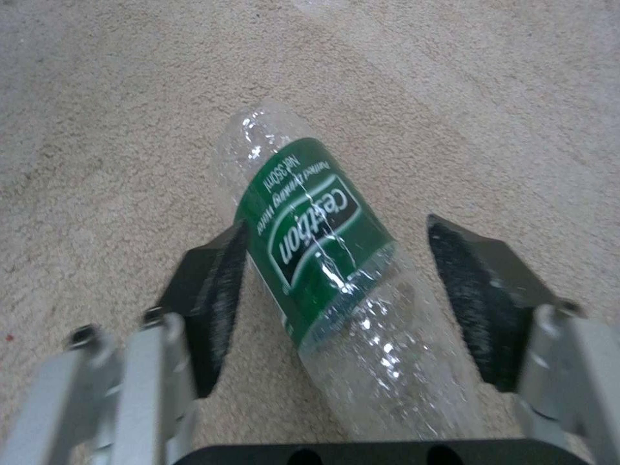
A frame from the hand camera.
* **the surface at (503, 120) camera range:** 24 cm
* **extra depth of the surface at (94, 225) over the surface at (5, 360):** 4 cm
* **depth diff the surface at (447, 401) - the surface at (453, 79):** -14 cm
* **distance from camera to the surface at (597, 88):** 27 cm
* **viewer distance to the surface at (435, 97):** 25 cm
